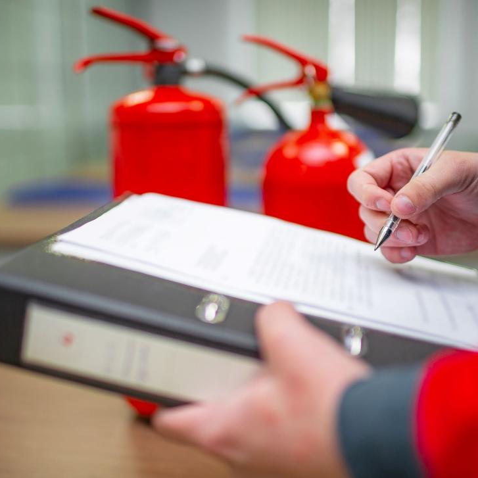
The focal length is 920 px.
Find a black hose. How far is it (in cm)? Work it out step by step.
Location: (243, 85)
Endpoints: (204, 64), (292, 128)
Size in pixels = √((292 - 204)² + (128 - 64)²) = 109 px
Physical size ≈ 11.9 cm
Distance from the camera = focal length · physical size / size in pixels = 920 · 11.9 / 109 = 100.4 cm
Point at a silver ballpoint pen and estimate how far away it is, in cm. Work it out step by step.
Location: (421, 170)
Endpoints: (375, 249), (457, 113)
Size in pixels = √((457 - 375)² + (249 - 113)²) = 159 px
Physical size ≈ 12.6 cm
Distance from the camera = focal length · physical size / size in pixels = 920 · 12.6 / 159 = 72.9 cm
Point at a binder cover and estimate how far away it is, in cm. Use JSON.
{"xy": [138, 327], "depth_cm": 53.2}
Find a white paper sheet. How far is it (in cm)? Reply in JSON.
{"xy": [292, 269], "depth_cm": 64.3}
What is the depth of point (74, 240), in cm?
59.6
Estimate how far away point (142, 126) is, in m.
0.865
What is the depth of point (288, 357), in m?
0.506
